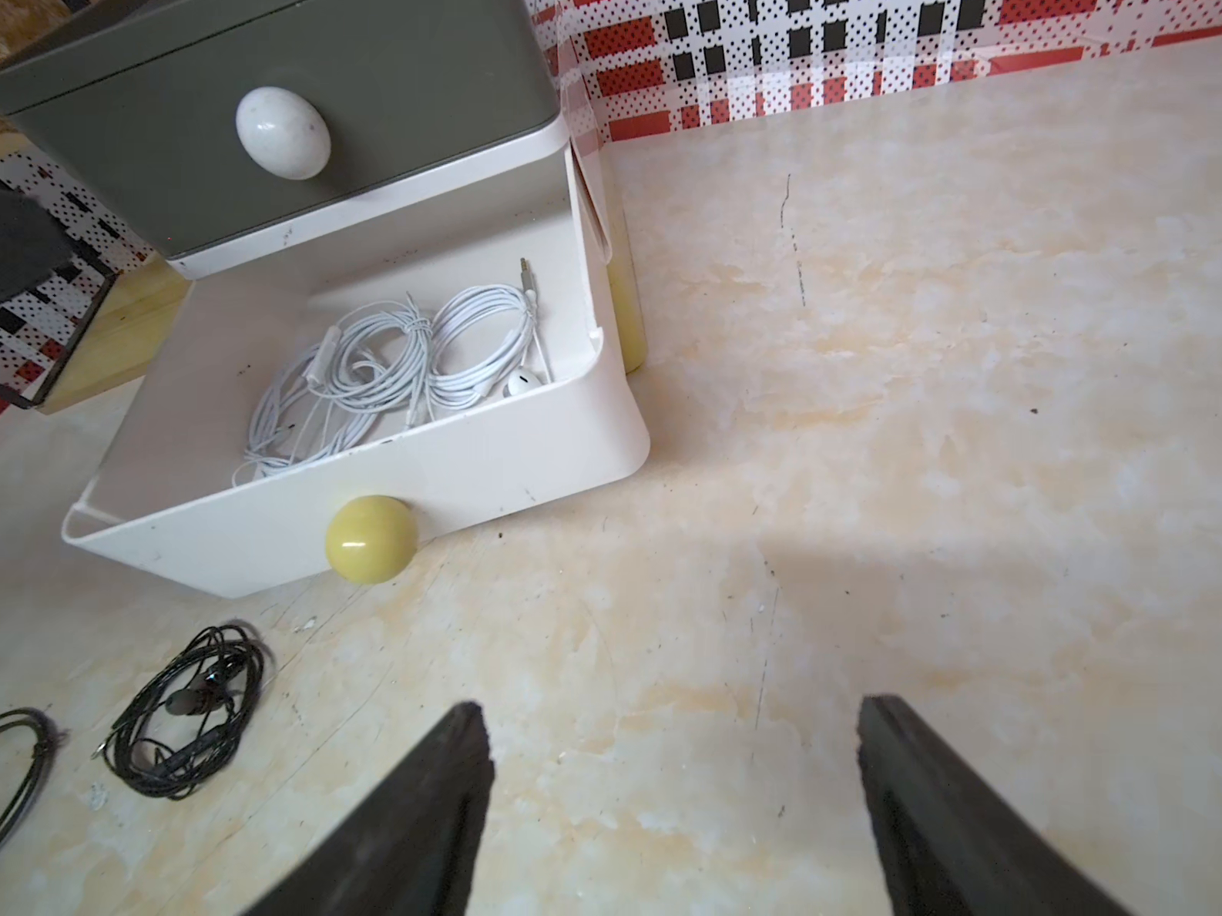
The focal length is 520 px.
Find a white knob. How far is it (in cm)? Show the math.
Position in the image: (276, 121)
Edges: (255, 161), (311, 104)
Size in pixels = √((311 - 255)² + (161 - 104)²) = 80 px
Actual size ≈ 2.9 cm
Depth = focal length × actual size / size in pixels = 520 × 2.9 / 80 = 18.9 cm
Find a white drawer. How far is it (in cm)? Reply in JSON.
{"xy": [446, 253], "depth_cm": 31.1}
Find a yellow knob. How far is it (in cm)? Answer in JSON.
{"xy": [374, 532], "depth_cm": 17.6}
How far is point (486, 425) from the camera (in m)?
0.169
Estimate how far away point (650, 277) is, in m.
0.392
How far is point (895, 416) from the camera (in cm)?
27.9
